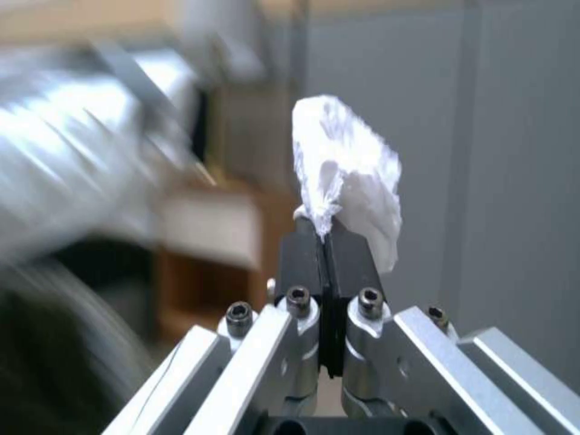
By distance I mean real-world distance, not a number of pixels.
The distance of the spot at pixel (293, 24) from the spot at pixel (162, 239) is about 729 millimetres.
The direct distance between the spot at pixel (555, 122) and the spot at pixel (536, 325) works out to 439 millimetres.
From the camera's viewpoint, the farther of the spot at pixel (17, 121) and the spot at pixel (555, 122) is the spot at pixel (555, 122).
The direct distance between the spot at pixel (17, 121) and the spot at pixel (501, 157) works out to 1187 millimetres.
The depth at the spot at pixel (501, 157) is 847 millimetres.
From the lens, the spot at pixel (536, 325) is about 858 millimetres away.
Between the spot at pixel (419, 19) and the spot at pixel (293, 24), the more distant from the lens is the spot at pixel (293, 24).
From the viewpoint of this photo, the spot at pixel (162, 239) is 965 millimetres away.
